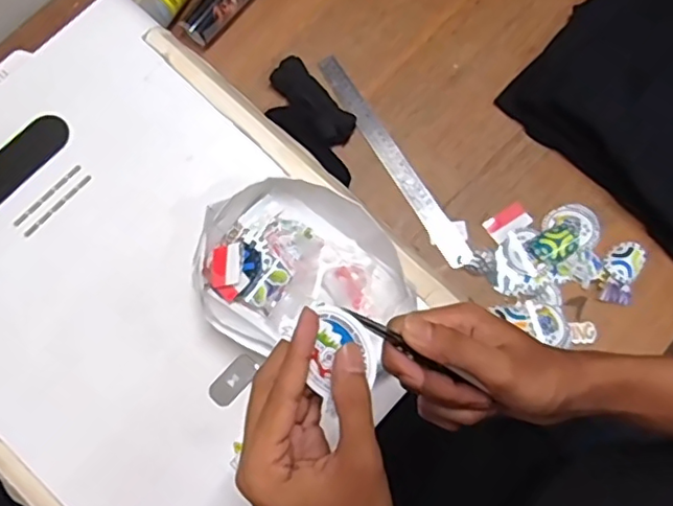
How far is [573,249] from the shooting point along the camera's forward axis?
74.0 cm

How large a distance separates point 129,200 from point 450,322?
35.9 centimetres

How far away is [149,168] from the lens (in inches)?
23.70

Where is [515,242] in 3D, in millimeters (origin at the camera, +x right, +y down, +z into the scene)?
(219, -13, 751)

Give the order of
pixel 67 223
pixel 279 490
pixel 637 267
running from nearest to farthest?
pixel 279 490
pixel 67 223
pixel 637 267

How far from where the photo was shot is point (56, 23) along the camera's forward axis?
0.857 metres

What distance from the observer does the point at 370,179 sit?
779 mm

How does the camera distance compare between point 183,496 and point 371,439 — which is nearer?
point 371,439

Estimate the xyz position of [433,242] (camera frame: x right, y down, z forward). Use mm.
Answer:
(120, -14, 762)

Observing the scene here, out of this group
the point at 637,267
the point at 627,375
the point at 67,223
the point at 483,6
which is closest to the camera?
the point at 627,375

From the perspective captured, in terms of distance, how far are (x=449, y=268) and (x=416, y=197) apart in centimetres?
9.8

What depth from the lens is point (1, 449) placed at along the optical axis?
1.788 feet

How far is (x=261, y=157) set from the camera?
604 millimetres

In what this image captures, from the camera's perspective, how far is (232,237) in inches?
22.78

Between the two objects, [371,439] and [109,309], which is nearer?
[371,439]

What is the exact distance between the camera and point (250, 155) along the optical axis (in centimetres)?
60.3

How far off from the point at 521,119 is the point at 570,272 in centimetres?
20.3

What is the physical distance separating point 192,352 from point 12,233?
0.695ft

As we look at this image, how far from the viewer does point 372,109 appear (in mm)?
797

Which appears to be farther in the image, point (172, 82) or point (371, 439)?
point (172, 82)

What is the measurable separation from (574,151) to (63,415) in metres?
0.641

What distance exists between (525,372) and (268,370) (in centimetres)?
14.8

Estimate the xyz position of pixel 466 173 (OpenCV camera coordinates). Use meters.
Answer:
(0.165, -0.101, 0.781)
